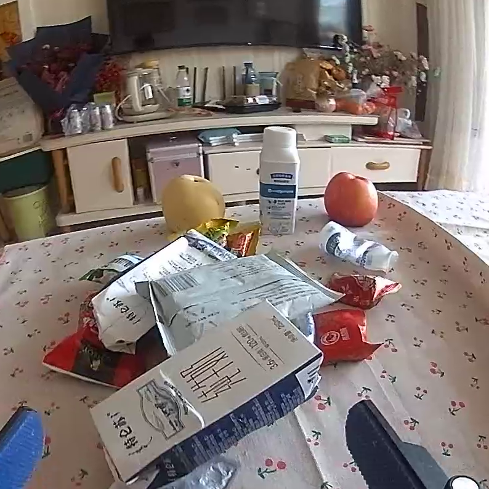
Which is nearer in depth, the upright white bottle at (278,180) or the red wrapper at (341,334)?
The red wrapper.
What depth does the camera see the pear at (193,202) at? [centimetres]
Approximately 44.5 centimetres.
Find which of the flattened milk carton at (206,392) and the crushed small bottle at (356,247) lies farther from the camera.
The crushed small bottle.
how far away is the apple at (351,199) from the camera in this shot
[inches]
Approximately 18.1 inches.
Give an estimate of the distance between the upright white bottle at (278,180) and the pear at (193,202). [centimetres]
Approximately 10.7 centimetres.
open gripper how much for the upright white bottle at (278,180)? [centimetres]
Approximately 4.8 centimetres.
